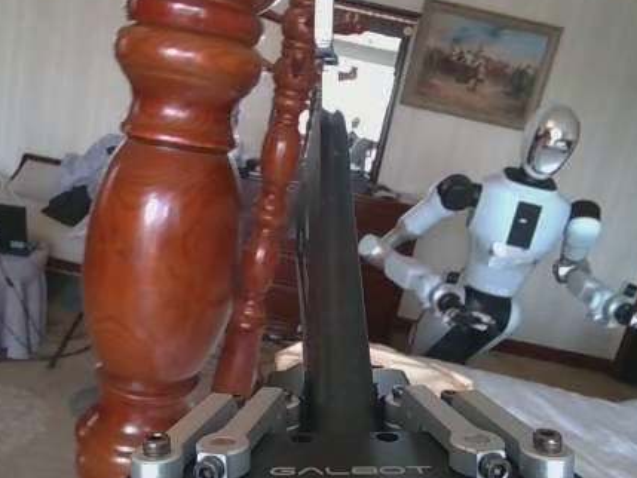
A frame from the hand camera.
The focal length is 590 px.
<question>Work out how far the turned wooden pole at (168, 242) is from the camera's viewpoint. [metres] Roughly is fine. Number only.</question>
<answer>0.3</answer>
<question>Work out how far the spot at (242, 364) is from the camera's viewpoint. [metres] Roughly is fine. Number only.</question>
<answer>1.3</answer>
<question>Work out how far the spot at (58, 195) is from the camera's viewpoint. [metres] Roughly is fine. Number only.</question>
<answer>3.3</answer>
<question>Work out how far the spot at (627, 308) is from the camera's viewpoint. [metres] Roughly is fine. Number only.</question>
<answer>1.7</answer>
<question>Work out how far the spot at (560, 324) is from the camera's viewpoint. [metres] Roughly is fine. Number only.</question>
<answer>3.8</answer>
